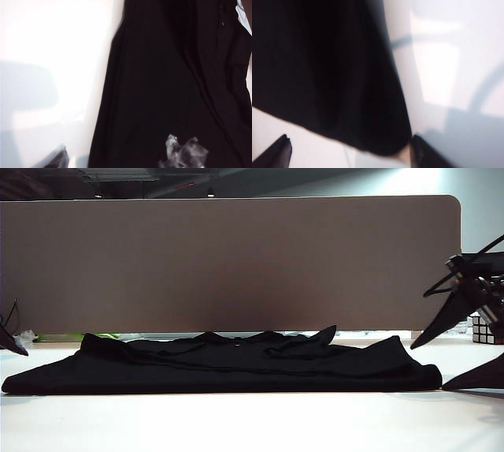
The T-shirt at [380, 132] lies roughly 3 centimetres from the fingertips.
